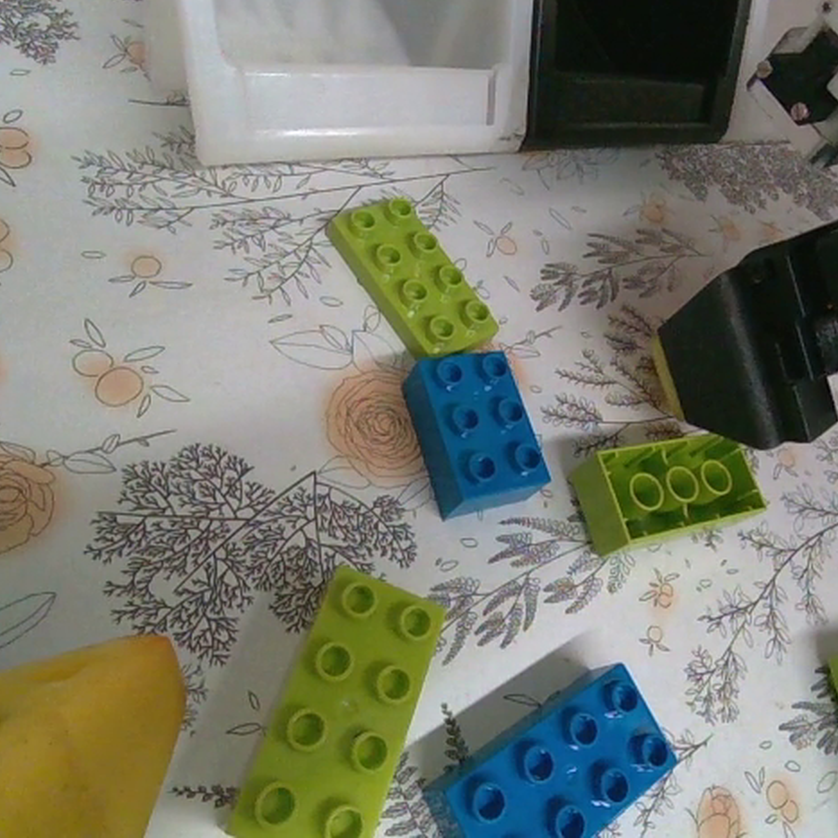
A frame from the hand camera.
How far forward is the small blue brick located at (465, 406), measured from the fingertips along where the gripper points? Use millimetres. about 124 mm
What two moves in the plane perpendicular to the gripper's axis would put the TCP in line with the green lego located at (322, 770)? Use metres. 0.046 m left, 0.073 m down
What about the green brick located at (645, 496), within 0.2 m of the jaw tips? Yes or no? yes
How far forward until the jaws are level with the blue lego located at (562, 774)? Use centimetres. about 5.3 cm
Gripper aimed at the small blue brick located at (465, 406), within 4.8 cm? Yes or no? yes
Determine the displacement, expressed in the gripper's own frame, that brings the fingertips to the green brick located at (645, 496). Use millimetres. 42 mm right, 59 mm down, 132 mm forward
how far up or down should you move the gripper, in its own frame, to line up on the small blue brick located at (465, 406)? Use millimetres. 22 mm down
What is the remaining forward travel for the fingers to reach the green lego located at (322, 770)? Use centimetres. about 3.8 cm
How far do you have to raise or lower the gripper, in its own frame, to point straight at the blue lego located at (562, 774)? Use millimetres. 94 mm down
